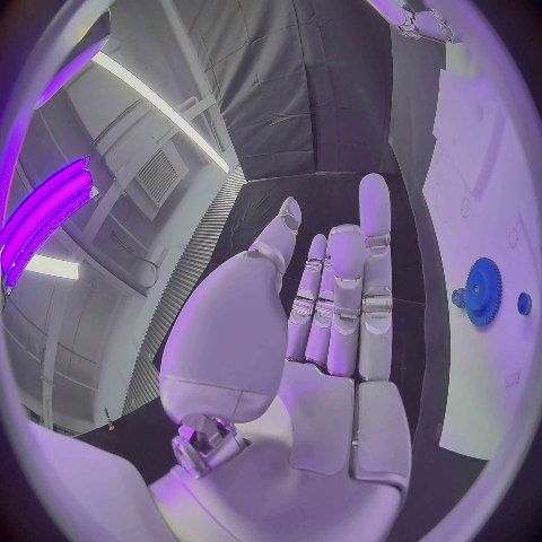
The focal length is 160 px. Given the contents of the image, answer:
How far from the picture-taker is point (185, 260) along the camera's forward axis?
4.896 feet

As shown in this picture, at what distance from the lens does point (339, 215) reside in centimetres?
91.2

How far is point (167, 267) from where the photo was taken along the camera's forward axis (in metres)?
1.665

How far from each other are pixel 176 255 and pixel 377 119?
87.71 inches

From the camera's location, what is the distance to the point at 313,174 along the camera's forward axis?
1151 mm

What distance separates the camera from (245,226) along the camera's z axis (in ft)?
3.904

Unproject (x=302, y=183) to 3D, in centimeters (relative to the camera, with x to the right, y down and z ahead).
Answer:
(23.2, -57.3, 115.1)

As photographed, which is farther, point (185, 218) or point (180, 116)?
point (185, 218)

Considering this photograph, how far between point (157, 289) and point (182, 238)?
62.3cm

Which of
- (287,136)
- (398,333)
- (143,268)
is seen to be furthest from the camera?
(143,268)

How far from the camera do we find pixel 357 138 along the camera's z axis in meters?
0.813

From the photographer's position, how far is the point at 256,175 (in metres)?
1.361

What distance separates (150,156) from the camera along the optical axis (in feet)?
3.643

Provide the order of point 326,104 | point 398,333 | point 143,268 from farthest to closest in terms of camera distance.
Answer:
point 143,268 → point 326,104 → point 398,333

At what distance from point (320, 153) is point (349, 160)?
0.752ft

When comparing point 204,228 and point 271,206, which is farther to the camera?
point 204,228

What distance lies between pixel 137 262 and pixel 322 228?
7.696ft

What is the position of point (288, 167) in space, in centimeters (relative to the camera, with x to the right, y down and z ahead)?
(12.9, -70.9, 118.6)

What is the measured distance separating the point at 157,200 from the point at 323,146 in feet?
6.926

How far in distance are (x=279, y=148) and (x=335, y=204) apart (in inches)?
23.03

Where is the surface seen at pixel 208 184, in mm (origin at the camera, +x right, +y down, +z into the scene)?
(-975, -1051, 2042)

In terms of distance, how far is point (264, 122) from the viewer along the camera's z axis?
3.099 feet

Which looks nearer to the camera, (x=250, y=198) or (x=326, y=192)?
(x=326, y=192)
